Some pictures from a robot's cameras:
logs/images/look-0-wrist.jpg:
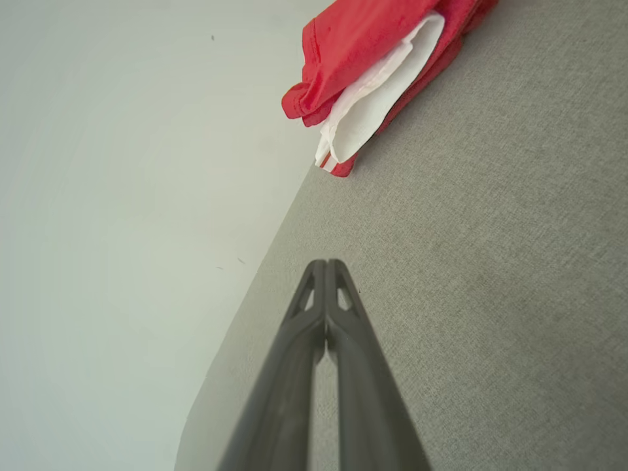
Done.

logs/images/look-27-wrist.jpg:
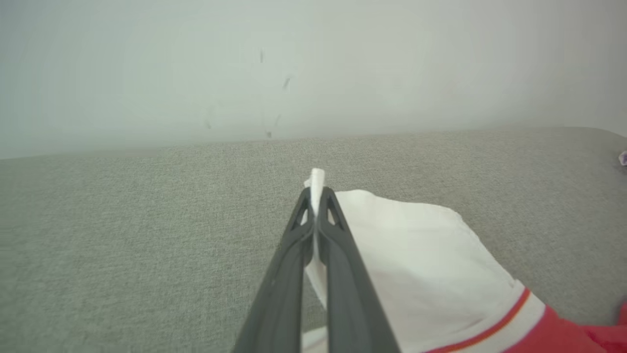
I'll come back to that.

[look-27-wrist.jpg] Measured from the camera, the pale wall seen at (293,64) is 307 millimeters away.
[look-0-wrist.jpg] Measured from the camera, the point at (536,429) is 113 millimeters away.
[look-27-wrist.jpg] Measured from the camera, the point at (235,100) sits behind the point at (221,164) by 109 millimeters.
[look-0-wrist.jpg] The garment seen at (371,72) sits 247 millimeters from the camera.
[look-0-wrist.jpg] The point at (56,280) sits 655 millimeters from the camera.
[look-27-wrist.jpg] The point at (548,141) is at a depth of 315 millimeters.
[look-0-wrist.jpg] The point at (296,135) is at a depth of 615 millimeters.
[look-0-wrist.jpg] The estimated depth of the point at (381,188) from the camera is 283 millimeters.
